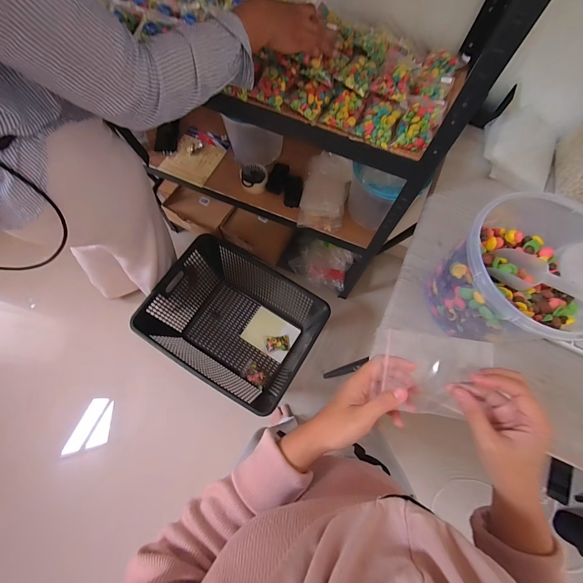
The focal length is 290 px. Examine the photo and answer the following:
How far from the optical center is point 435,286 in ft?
1.669

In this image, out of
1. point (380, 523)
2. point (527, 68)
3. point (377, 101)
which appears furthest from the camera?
point (527, 68)

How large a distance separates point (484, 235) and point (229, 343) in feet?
3.483

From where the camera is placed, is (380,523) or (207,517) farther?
(207,517)

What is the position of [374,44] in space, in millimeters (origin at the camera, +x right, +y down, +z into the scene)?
(160, -478, 566)

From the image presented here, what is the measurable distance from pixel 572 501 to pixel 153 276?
5.843 feet

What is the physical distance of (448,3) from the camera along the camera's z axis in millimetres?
604

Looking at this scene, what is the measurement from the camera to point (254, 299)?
1335 millimetres

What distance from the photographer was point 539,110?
66.5cm

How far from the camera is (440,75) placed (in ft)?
1.947

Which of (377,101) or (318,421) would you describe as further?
(377,101)

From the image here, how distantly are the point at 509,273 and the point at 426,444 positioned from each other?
1.703ft

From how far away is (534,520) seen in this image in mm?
259

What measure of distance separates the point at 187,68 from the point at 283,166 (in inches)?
22.24

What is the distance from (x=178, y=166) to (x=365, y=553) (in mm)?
1087

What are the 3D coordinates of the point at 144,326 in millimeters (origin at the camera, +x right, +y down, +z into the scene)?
(-517, 122, 1032)

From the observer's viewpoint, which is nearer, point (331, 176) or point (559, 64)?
point (559, 64)

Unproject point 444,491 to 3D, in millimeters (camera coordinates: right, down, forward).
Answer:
(370, 482, 705)

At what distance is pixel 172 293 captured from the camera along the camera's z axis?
1.118 metres

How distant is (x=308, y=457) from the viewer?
0.947ft

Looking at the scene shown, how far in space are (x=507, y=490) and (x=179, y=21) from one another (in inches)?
37.44

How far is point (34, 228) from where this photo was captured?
19.61 inches

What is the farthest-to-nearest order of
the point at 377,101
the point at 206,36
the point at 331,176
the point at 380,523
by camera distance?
the point at 331,176 > the point at 377,101 > the point at 206,36 > the point at 380,523
